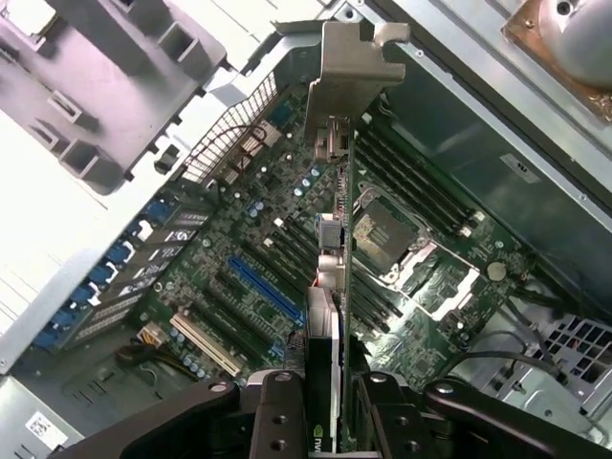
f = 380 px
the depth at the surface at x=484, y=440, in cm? It's 8.8 cm away.
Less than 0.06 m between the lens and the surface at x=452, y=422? Nope.
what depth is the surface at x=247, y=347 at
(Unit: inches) The depth is 15.2 in.
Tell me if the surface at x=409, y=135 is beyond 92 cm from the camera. Nope.
